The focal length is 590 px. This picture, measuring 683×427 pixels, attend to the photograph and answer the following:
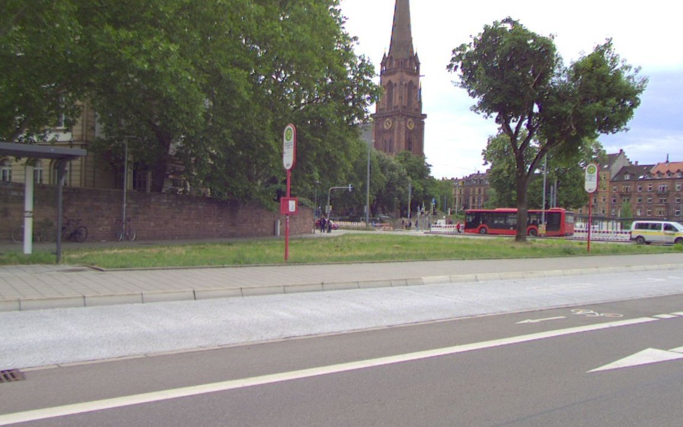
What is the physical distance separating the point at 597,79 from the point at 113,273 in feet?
87.4

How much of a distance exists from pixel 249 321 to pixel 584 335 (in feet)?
15.8

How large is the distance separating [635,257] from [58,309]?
21.7 metres

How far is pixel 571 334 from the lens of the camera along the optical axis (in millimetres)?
8894

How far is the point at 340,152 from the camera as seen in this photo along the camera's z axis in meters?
38.1

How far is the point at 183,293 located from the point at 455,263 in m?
9.83

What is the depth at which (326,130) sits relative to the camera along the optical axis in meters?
37.3

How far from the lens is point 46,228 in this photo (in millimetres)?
21774

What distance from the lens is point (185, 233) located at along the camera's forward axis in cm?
3070

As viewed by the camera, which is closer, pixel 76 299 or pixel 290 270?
pixel 76 299

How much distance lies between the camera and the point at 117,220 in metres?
25.9

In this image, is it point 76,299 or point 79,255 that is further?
point 79,255

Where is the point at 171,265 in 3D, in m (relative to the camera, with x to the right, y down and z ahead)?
(-4.04, 1.18, 13.54)

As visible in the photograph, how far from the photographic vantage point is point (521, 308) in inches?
453

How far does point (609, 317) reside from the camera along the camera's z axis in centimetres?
1053

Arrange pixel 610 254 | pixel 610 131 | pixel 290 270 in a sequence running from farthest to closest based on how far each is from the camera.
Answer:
1. pixel 610 131
2. pixel 610 254
3. pixel 290 270

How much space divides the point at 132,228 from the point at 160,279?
1656 cm

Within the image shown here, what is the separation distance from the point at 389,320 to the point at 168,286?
406 centimetres

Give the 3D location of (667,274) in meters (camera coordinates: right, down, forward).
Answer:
(10.04, 1.84, 19.69)

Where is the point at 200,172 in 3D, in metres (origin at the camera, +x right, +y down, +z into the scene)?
(-7.36, -2.09, 30.07)

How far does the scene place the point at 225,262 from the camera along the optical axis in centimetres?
1462

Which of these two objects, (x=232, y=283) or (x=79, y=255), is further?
(x=79, y=255)

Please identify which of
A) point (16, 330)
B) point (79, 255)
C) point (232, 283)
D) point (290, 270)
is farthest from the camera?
point (79, 255)
